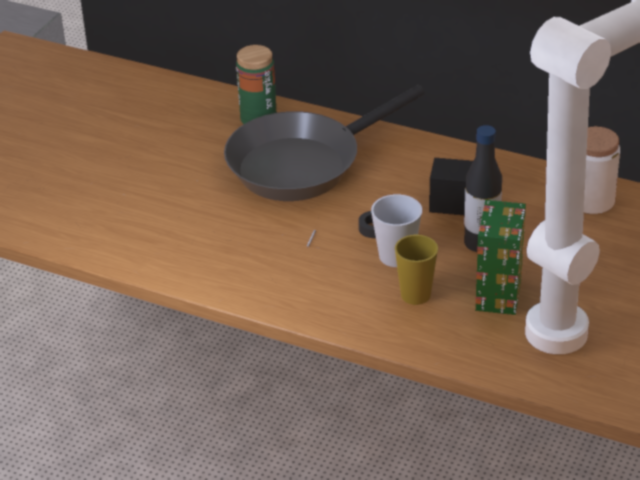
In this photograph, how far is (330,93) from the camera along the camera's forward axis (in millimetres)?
3494

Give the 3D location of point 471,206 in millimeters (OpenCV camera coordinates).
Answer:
(252, -56, 2719)

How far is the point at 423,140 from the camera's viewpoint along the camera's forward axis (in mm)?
3030

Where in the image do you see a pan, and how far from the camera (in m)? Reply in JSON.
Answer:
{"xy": [300, 150], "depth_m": 3.010}

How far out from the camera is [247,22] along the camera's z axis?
3.48 meters

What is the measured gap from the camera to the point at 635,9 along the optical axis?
2.36m

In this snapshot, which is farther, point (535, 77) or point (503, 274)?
point (535, 77)

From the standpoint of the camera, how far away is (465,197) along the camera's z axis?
2.73m

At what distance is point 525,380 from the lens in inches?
99.43

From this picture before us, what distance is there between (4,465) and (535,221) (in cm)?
149.1

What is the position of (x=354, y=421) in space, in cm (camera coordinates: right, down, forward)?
(8.0, 41.8, 377.4)

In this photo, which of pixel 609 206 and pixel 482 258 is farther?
pixel 609 206

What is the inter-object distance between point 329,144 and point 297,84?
530 millimetres

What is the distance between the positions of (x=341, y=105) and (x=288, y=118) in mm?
479

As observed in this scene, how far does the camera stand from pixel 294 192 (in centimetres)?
286.5

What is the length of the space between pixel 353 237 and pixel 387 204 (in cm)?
10.4

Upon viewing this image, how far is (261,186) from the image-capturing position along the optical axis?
9.390 feet

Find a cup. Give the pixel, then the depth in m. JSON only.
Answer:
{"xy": [416, 267], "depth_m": 2.609}

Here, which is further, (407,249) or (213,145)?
(213,145)
